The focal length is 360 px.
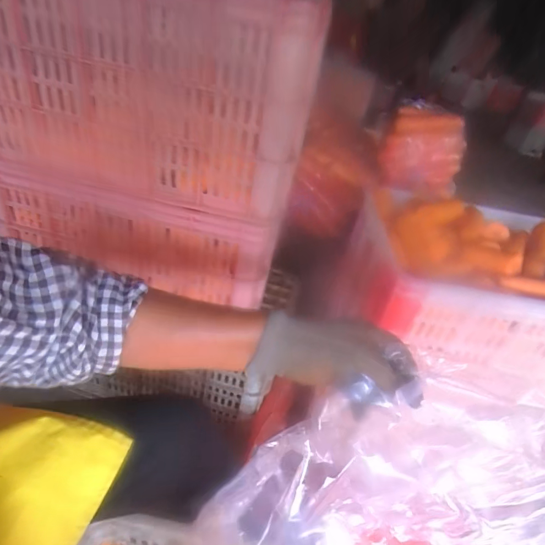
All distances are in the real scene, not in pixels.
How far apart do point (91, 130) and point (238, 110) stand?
0.215m

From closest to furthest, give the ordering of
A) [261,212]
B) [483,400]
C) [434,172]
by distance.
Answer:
[483,400], [261,212], [434,172]

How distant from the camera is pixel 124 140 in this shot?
508mm

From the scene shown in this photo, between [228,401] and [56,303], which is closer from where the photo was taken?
[56,303]

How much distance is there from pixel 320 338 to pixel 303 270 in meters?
0.626

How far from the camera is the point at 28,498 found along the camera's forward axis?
14.25 inches

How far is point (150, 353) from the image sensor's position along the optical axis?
0.328 meters

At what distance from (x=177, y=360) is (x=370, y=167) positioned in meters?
0.838

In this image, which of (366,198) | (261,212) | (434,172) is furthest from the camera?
(434,172)

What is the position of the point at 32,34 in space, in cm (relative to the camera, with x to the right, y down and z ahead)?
(-29.0, -28.7, 44.0)

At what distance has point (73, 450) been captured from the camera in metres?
0.382

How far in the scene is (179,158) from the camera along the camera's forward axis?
0.509 m

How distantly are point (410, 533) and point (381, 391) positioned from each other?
113 millimetres

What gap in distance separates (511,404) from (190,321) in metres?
0.280

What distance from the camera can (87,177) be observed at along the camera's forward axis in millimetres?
548

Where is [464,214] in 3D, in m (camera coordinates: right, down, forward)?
(0.365, -0.109, 0.694)

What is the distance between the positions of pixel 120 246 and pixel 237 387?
35.5cm

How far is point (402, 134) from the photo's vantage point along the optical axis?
3.315 feet

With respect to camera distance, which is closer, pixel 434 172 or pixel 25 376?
pixel 25 376

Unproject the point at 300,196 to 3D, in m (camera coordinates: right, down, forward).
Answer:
(0.078, -0.211, 1.009)

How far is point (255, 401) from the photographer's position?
75.8 centimetres

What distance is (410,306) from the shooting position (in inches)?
20.63

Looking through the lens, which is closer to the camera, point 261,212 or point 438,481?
point 438,481
